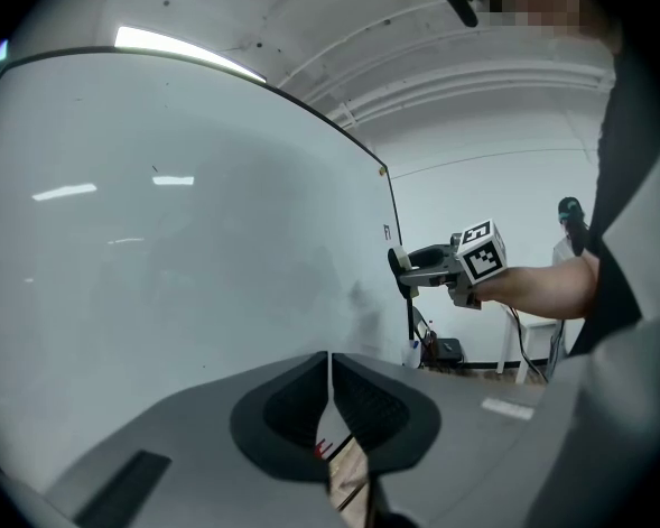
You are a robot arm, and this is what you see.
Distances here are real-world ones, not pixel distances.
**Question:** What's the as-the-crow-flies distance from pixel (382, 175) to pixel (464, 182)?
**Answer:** ~144.8 cm

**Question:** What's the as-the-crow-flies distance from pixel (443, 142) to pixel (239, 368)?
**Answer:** ~239.9 cm

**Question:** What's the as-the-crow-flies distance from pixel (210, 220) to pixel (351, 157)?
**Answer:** ~47.2 cm

